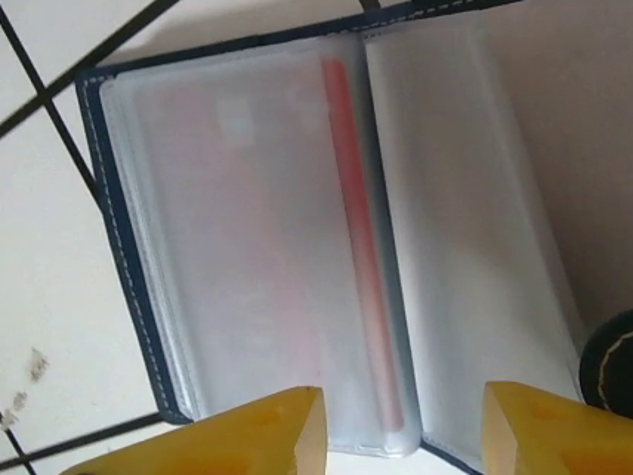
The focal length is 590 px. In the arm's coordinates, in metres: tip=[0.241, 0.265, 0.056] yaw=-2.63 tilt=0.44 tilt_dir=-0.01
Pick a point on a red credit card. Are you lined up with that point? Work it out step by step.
Red credit card: pixel (348, 207)
Spot straight below the gripper: (455, 336)
Error right in the image ≈ -0.024 m
Error up in the image ≈ 0.024 m
Image right, in the arm's axes = (cos(yaw), sin(yaw)) = (cos(-2.63), sin(-2.63)) = (-0.872, -0.490)
Image up, in the arm's axes = (-sin(yaw), cos(yaw)) = (0.490, -0.872)
Move = error right × image right + error up × image up = -0.024 × (-0.872, -0.490) + 0.024 × (0.490, -0.872) = (0.033, -0.009) m
New position = tip + move = (0.241, 0.265) + (0.033, -0.009) = (0.274, 0.256) m
Distance to move = √(0.033² + (-0.009)²) = 0.034 m
Lined up (within 0.02 m)? 0.034 ≥ 0.02, so no
